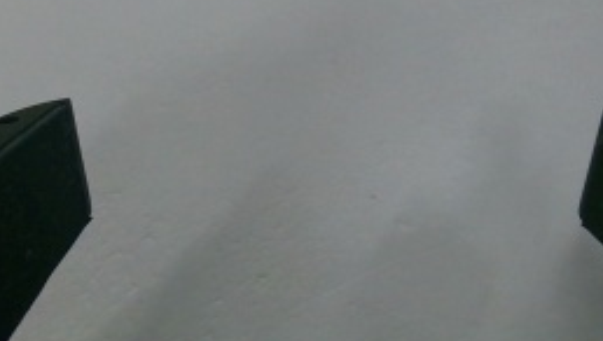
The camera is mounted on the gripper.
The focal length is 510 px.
Quick one: depth of point [447, 185]?
Answer: The camera depth at point [447, 185] is 5.0in.
I want to know how far point [466, 89] is from the camera.
Answer: From the viewpoint of this photo, point [466, 89] is 5.4in away.
Could you tell me how far apart point [466, 89] and point [447, 185] really are?
Answer: The distance from point [466, 89] to point [447, 185] is 1.2in.
camera to point [351, 5] distance pls
Answer: Along the camera's viewing axis, point [351, 5] is 6.1in out.
In this picture, how far from the camera is point [372, 169]?
Answer: Judging by eye, point [372, 169] is 5.1in from the camera.
Depth estimate for point [463, 110], please.
Answer: Point [463, 110] is at a depth of 5.3in.
At what distance from the camera does point [433, 106] appear?
Answer: Point [433, 106] sits 5.4in from the camera.
